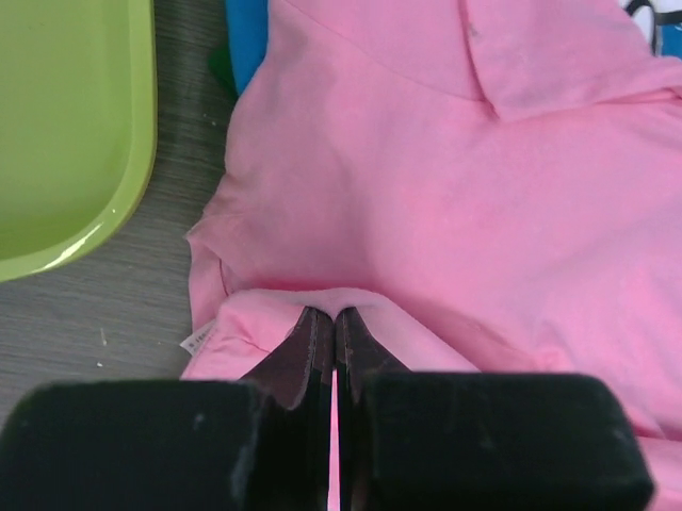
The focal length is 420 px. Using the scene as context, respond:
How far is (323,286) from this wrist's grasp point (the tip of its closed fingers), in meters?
0.064

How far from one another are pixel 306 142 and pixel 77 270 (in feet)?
0.533

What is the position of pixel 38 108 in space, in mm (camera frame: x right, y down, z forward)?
(-168, -83, 229)

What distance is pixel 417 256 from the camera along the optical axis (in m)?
0.195

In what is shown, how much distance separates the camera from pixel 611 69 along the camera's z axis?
191mm

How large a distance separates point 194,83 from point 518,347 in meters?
0.253

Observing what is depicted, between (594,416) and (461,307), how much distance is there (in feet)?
0.611

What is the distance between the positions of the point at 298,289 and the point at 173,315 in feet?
0.304

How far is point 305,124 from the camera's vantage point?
0.183m

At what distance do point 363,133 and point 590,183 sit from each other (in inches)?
4.62

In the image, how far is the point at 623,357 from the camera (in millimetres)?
308

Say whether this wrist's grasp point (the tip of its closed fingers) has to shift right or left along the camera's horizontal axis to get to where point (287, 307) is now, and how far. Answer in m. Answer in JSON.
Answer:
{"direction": "left", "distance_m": 0.020}

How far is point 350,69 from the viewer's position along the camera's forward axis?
17.2cm

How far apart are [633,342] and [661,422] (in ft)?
0.248

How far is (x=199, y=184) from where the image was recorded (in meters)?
0.249

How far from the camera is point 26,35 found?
223 millimetres

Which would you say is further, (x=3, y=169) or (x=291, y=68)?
(x=3, y=169)

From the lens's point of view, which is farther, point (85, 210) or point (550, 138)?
point (85, 210)

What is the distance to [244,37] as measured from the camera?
7.53 inches

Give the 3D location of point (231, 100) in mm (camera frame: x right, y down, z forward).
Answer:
(-65, -93, 246)

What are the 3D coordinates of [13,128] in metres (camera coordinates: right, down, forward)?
(-0.181, -0.071, 0.228)

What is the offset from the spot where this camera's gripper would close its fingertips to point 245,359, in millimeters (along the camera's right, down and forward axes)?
(-42, 30, 48)

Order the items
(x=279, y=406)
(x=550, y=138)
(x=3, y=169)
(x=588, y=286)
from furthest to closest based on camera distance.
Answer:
(x=588, y=286) → (x=3, y=169) → (x=550, y=138) → (x=279, y=406)

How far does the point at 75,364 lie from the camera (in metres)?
0.251

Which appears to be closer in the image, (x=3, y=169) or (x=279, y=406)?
(x=279, y=406)

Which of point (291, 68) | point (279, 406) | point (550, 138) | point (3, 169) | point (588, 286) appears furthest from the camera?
point (588, 286)

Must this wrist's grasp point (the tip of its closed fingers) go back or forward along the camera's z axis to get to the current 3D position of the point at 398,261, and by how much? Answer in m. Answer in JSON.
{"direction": "forward", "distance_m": 0.045}
